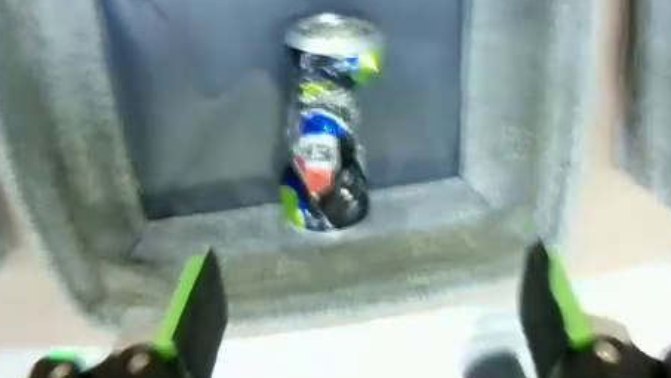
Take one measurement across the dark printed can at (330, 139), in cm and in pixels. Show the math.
True span ≈ 11.5 cm
Endpoints: (328, 229), (335, 16)
Apparent span = √((335 − 328)² + (229 − 16)²) = 213 px
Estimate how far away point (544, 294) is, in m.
0.12
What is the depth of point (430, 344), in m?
0.60
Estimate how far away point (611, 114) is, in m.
0.34
